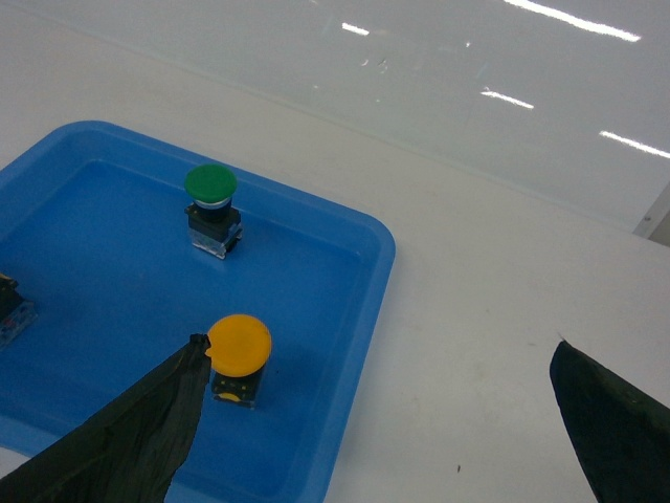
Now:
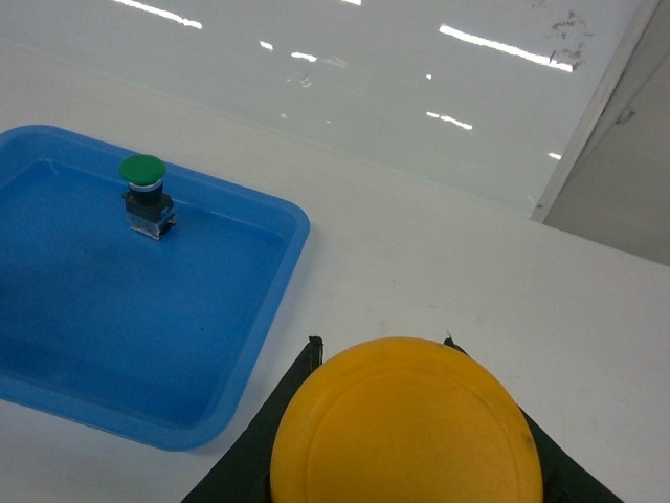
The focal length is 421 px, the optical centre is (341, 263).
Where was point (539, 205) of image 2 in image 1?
[647, 218]
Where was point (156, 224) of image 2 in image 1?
[222, 243]
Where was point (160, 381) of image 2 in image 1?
[234, 439]
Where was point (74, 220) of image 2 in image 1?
[131, 234]
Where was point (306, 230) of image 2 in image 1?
[391, 252]
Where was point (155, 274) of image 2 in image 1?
[221, 301]
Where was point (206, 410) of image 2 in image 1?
[288, 478]
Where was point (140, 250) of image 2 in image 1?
[204, 272]
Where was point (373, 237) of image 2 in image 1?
[460, 255]
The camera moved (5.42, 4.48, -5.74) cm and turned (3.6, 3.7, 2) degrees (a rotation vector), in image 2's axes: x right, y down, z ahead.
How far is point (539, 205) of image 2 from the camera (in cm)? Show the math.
In image 1: (647, 218)
Lens distortion: small
Corrected for the turn = (647, 218) rotated by (-3.6, -3.7, -2) degrees = (605, 236)
Disparity in x = 605 − 539 = 66 px
Pixels from centre = 605 − 341 = 264 px
Depth = (focal length × move right − pixels from centre × move ahead) / disparity = (421 × 5.42 − 264 × (-5.74)) / 66 = (2281.82 − (-1515.36)) / 66 = 3797.18 / 66 = 57.5 cm
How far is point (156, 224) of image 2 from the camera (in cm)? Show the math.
In image 1: (222, 243)
Lens distortion: small
Corrected for the turn = (222, 243) rotated by (-3.6, -3.7, -2) degrees = (192, 274)
Disparity in y = 274 − 224 = 50 px
Pixels from centre = 274 − 263 = 11 px
Depth = (focal length × move down − pixels from centre × move ahead) / disparity = (421 × 4.48 − 11 × (-5.74)) / 50 = (1886.08 − (-63.14)) / 50 = 1949.22 / 50 = 39.0 cm
